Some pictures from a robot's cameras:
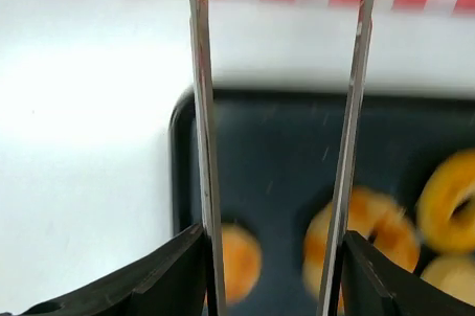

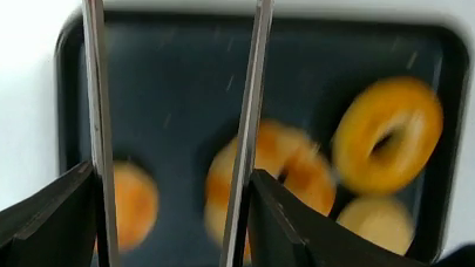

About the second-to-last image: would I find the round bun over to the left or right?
Right.
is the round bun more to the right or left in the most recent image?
Right.
